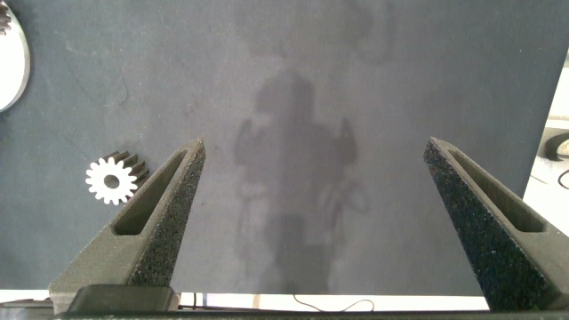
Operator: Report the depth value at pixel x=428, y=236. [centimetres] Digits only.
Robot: 35.2
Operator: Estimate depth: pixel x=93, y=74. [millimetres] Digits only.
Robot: 289
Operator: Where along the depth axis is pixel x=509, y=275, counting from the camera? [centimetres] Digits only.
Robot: 7.5
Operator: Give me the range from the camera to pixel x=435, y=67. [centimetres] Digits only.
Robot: 30.0
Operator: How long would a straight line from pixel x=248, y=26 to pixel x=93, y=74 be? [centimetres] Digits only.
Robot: 16.4
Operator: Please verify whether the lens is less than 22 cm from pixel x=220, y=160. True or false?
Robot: false
